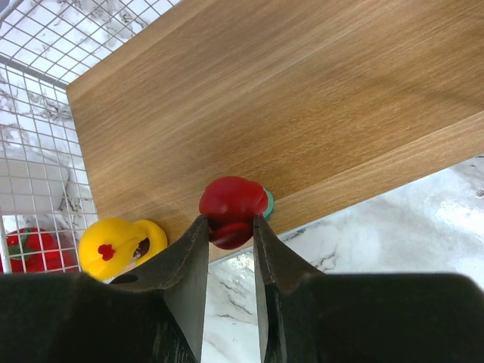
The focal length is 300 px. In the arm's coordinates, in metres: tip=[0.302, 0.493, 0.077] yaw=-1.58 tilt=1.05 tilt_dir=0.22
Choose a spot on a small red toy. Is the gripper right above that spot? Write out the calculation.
Small red toy: pixel (231, 206)
Where the gripper would land: (231, 222)
Error right in the image ≈ 0.002 m
Error up in the image ≈ 0.008 m
Image right, in the arm's axes = (cos(yaw), sin(yaw)) = (cos(-1.58), sin(-1.58)) = (-0.009, -1.000)
Image up, in the arm's axes = (-sin(yaw), cos(yaw)) = (1.000, -0.009)
Move = error right × image right + error up × image up = 0.002 × (-0.009, -1.000) + 0.008 × (1.000, -0.009) = (0.008, -0.002) m
Target = tip + move = (0.302, 0.493) + (0.008, -0.002) = (0.310, 0.491) m
Distance to move = √(0.008² + (-0.002)²) = 0.008 m
Lined up (within 0.02 m)? 0.008 < 0.02, so yes
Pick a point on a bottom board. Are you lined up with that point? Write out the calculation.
Bottom board: pixel (288, 98)
Where the gripper would land: (231, 222)
Error right in the image ≈ 0.021 m
Error up in the image ≈ 0.077 m
Image right, in the arm's axes = (cos(yaw), sin(yaw)) = (cos(-1.58), sin(-1.58)) = (-0.009, -1.000)
Image up, in the arm's axes = (-sin(yaw), cos(yaw)) = (1.000, -0.009)
Move = error right × image right + error up × image up = 0.021 × (-0.009, -1.000) + 0.077 × (1.000, -0.009) = (0.077, -0.022) m
Target = tip + move = (0.302, 0.493) + (0.077, -0.022) = (0.379, 0.471) m
Distance to move = √(0.077² + (-0.022)²) = 0.080 m
Lined up (within 0.02 m)? 0.080 ≥ 0.02, so no
